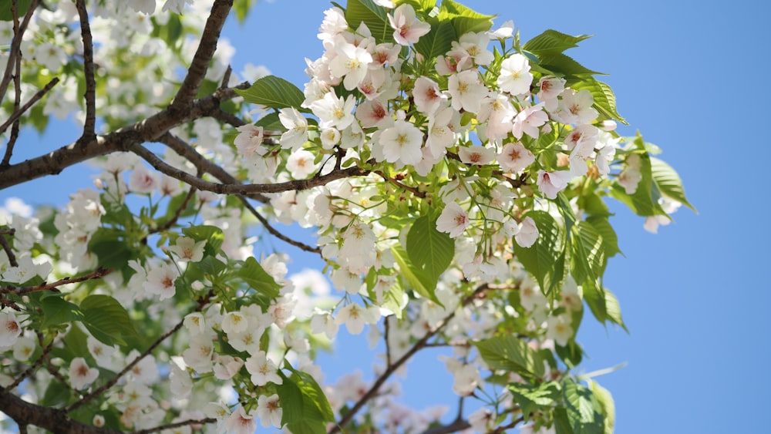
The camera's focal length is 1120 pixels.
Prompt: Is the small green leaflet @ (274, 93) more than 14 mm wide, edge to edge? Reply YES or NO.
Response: YES

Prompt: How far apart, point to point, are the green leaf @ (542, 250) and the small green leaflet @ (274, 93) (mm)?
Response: It comes to 266 mm.

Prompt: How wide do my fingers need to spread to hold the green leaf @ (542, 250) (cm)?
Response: About 4.0 cm, judging by the image.

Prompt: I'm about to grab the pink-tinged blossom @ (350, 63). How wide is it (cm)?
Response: Maybe 3.4 cm.

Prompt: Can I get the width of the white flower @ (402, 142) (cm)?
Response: 3.4 cm wide.

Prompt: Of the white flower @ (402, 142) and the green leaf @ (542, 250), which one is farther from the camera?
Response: The green leaf is farther.

